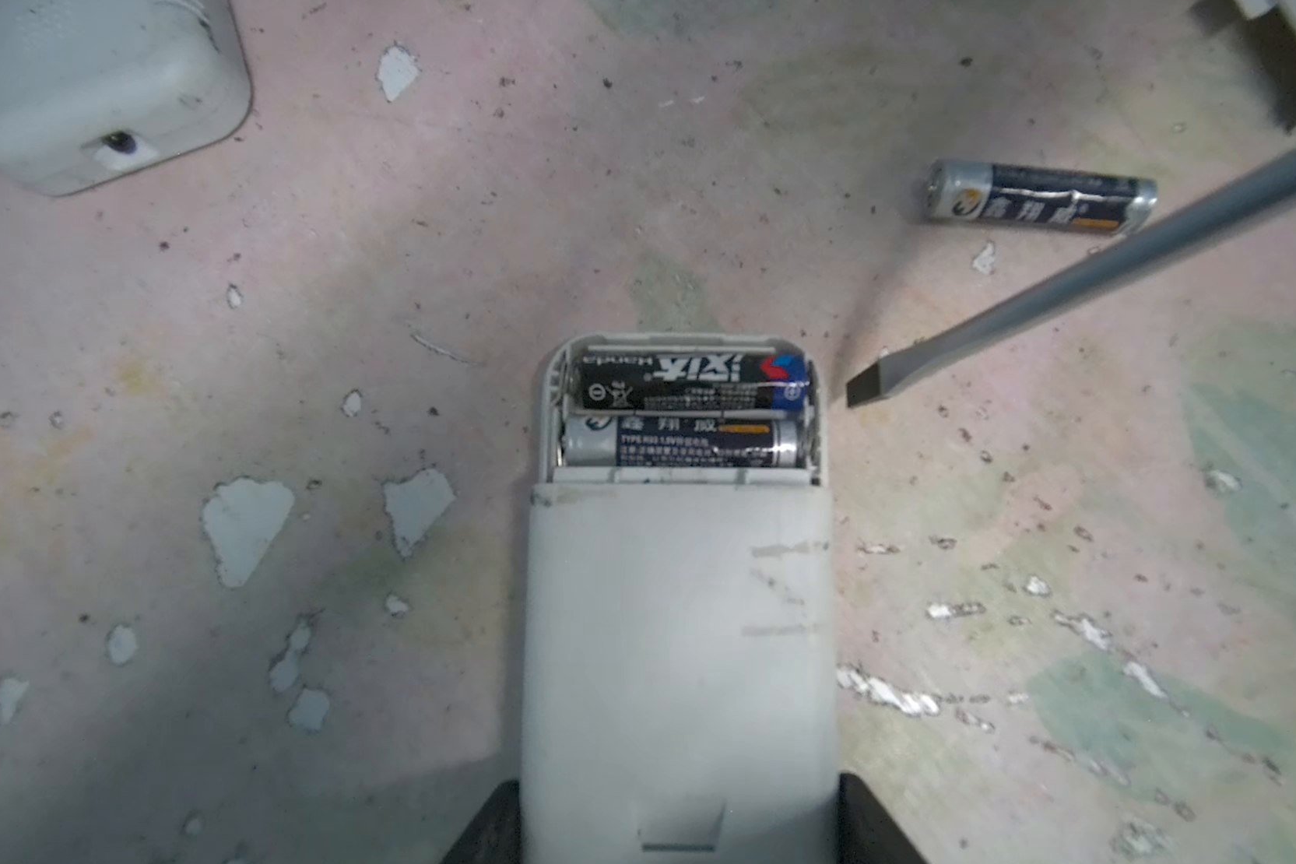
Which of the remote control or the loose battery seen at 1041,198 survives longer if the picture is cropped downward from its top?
The remote control.
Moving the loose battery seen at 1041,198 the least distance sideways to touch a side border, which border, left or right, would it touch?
Right.
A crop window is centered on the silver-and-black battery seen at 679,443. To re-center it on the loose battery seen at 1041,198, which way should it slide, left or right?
Right.
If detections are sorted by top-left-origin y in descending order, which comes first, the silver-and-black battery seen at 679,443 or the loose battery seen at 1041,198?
The silver-and-black battery.
